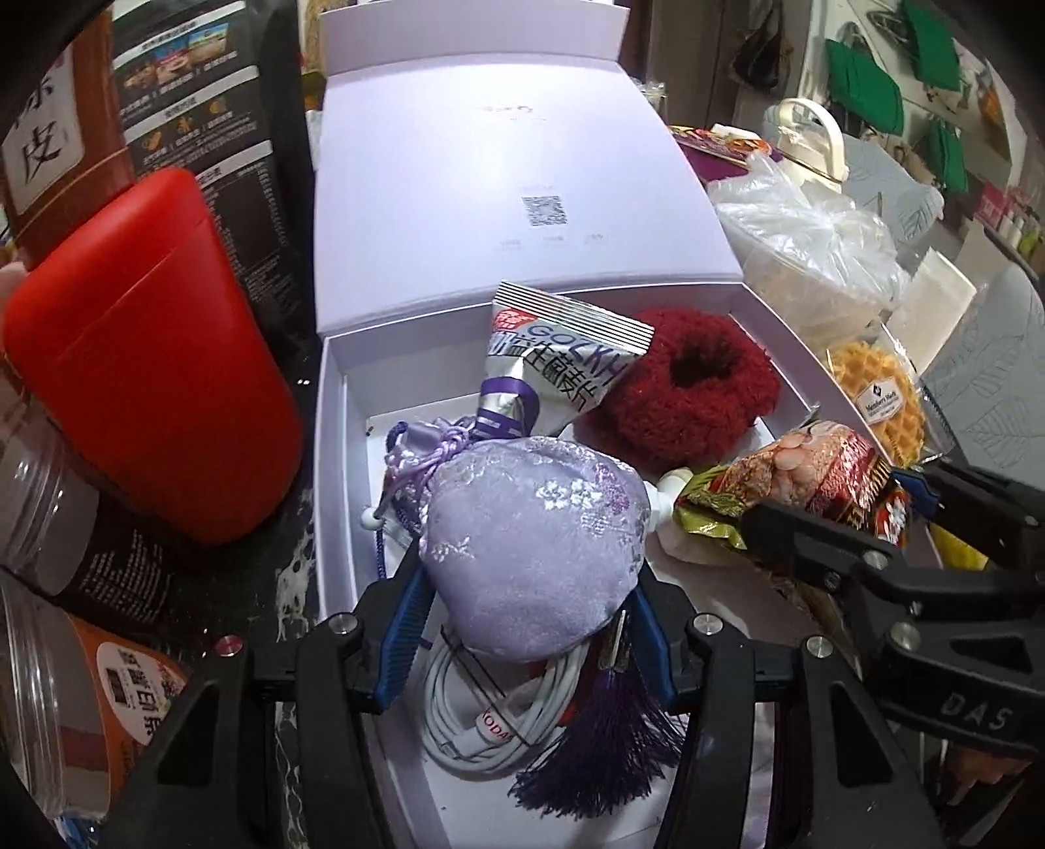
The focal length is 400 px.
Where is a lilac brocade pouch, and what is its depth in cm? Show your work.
Position in the image: (535, 526)
Edges: (420, 547), (643, 551)
Span in pixels = √((643 − 420)² + (551 − 547)²) = 223 px
Real span ≈ 5.6 cm
Depth = focal length × real span / span in pixels = 400 × 5.6 / 223 = 10.0 cm
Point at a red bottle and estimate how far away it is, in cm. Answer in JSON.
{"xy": [187, 364], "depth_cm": 9.8}
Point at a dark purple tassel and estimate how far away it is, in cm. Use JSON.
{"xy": [604, 761], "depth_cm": 8.8}
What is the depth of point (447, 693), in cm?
11.7
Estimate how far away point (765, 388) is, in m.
0.15
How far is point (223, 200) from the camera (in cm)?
13.3
